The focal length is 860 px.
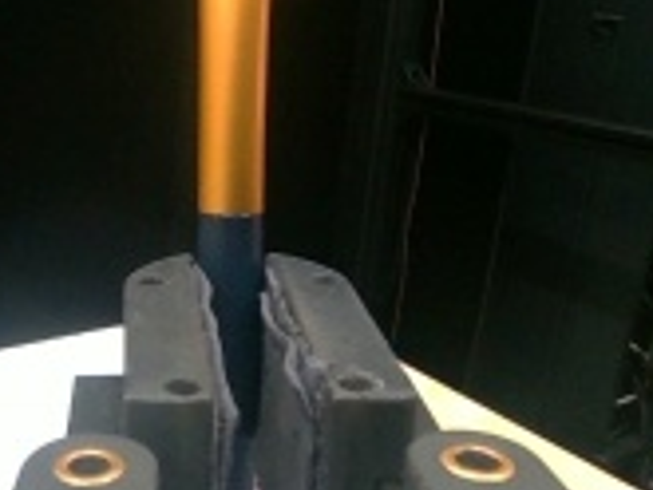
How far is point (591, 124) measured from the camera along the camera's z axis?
4.172 ft

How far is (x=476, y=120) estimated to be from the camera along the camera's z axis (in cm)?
141.0

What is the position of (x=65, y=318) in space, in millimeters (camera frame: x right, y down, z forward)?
(-425, 119, 1351)

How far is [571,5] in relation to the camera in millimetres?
1597

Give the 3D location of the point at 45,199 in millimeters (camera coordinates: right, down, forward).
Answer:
(-431, -71, 1272)

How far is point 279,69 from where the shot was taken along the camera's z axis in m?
1.47

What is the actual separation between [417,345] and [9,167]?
86.7cm

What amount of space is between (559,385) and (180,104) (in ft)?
2.92

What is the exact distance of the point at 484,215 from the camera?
1.64 metres

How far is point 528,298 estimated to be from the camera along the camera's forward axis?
5.635 feet

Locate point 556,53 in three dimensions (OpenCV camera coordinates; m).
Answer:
(0.387, -0.335, 1.626)

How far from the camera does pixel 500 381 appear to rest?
1.78 metres

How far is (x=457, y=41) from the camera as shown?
1526mm

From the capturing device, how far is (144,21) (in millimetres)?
1299

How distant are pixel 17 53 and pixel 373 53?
23.94 inches

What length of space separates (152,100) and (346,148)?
15.47 inches

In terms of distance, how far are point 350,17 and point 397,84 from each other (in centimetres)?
14.4

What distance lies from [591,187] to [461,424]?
1.10 metres
